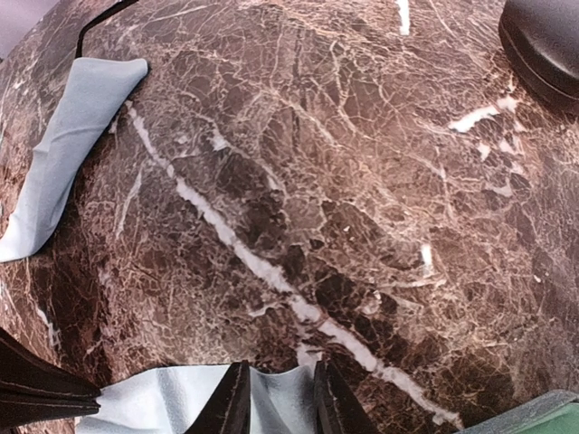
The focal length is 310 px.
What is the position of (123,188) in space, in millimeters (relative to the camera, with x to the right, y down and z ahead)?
(-76, -14, 137)

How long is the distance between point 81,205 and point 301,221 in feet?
0.386

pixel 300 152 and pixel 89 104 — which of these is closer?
pixel 300 152

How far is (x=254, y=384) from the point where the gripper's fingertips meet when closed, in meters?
0.015

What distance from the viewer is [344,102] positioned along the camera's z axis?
0.120 m

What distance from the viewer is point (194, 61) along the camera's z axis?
14.7 centimetres

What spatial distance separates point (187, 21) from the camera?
160 mm

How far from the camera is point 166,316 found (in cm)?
11.5

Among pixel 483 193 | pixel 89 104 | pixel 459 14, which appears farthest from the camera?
pixel 89 104

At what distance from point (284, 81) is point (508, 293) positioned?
0.125 metres

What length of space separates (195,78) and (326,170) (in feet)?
0.280

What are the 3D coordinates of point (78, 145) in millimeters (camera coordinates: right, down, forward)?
(-109, -39, 140)

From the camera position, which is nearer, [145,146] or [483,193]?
[483,193]

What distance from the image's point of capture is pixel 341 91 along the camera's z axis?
12.1 cm

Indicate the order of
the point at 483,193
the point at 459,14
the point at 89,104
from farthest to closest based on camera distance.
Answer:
the point at 89,104 → the point at 459,14 → the point at 483,193

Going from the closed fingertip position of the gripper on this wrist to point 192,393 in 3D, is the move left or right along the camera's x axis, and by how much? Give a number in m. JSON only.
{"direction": "left", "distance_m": 0.035}

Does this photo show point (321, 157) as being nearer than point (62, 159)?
Yes

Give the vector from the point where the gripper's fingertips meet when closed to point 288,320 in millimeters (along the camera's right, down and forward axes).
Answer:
(2, -16, 11)

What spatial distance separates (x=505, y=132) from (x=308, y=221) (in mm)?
90

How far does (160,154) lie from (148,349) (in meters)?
0.087

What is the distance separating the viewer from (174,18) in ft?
0.541

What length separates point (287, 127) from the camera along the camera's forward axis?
0.123 metres

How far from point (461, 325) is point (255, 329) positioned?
7.3 cm

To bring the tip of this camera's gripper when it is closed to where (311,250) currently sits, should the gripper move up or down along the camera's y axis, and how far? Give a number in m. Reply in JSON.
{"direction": "up", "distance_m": 0.040}

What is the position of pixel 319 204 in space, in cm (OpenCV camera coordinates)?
(1.4, -0.5, 11.2)

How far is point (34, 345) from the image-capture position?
0.130 m

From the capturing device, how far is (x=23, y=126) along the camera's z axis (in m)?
0.186
